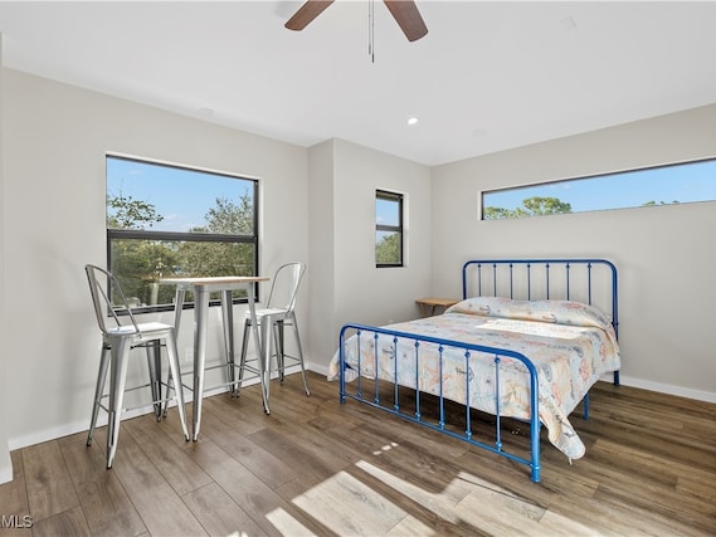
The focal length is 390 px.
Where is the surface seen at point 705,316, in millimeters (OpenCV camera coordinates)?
(2831, 390, 3280)

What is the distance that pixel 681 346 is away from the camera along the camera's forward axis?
338 centimetres

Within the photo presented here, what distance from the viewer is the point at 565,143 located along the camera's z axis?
3.97 metres

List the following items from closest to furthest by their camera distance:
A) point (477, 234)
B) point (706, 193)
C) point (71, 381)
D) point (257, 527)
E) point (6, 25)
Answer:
point (257, 527) < point (6, 25) < point (71, 381) < point (706, 193) < point (477, 234)

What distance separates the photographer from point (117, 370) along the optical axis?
7.52 ft

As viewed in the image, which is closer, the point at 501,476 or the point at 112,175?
the point at 501,476

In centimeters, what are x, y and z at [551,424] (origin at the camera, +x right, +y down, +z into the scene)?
(103, 83, 213)

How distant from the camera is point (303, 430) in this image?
2710 mm

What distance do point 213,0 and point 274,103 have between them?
3.95 ft

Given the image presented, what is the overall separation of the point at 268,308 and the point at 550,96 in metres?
2.94

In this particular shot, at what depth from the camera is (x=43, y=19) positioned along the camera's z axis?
2.03 m

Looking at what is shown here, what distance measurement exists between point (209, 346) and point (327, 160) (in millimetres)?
2133

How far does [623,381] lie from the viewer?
12.1ft

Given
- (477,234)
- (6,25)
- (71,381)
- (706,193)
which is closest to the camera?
(6,25)

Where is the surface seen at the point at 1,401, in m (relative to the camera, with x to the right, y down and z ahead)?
(-1.95, 0.73, 2.10)

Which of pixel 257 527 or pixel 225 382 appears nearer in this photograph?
pixel 257 527

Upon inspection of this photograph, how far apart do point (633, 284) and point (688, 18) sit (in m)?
2.22

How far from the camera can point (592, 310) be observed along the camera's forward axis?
355 centimetres

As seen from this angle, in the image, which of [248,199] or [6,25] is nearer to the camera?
[6,25]

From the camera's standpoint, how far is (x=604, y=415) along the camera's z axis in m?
2.98

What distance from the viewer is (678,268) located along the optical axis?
3394mm

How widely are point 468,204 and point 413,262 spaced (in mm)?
952

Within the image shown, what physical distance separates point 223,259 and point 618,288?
144 inches
